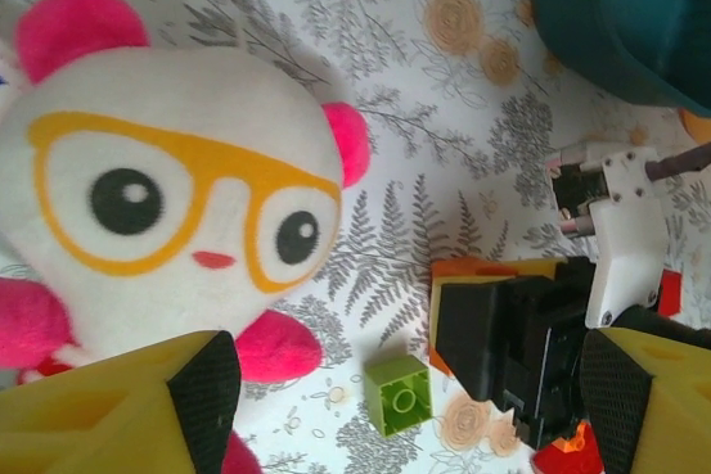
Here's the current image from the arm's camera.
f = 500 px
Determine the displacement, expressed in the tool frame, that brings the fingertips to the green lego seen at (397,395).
left: 4 millimetres / down: 157 millimetres / forward: 121 millimetres
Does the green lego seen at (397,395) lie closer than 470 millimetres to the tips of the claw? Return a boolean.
true
